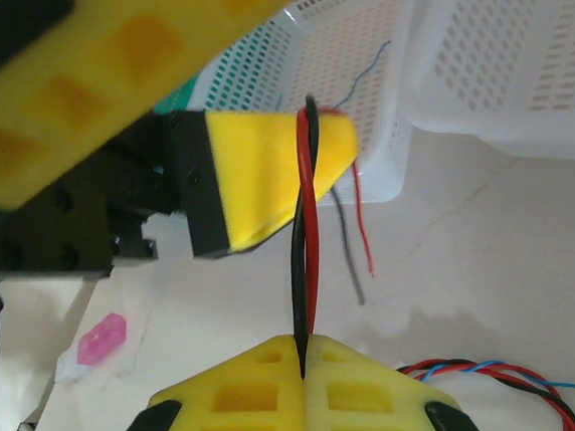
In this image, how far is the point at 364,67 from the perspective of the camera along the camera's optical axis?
436 millimetres

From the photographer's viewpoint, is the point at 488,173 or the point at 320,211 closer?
the point at 488,173

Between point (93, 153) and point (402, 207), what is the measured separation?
27.1 cm

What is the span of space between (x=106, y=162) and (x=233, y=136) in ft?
0.160

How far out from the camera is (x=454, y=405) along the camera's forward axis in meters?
0.064

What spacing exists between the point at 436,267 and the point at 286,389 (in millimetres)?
260

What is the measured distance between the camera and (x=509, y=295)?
260mm

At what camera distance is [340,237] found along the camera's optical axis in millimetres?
373

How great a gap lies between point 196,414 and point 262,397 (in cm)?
1.5

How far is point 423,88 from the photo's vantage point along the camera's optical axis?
0.250 metres

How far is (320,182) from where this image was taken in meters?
0.144

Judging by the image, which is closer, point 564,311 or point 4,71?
point 4,71

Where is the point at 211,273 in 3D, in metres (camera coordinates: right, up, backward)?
(-0.091, -0.070, -0.477)

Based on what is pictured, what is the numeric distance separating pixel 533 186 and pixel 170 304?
421mm

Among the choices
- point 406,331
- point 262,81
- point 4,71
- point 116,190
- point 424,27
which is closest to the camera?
point 4,71

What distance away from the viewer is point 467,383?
0.255m

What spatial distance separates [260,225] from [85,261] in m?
0.064

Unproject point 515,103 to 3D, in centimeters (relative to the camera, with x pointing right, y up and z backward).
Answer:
(17.6, 8.6, -29.9)

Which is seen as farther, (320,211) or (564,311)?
(320,211)

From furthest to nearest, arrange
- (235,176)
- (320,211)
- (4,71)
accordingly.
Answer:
(320,211), (235,176), (4,71)

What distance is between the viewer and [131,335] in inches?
21.19

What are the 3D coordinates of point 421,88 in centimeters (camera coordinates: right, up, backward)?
(8.6, 8.1, -24.9)

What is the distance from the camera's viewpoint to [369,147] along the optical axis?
0.831ft
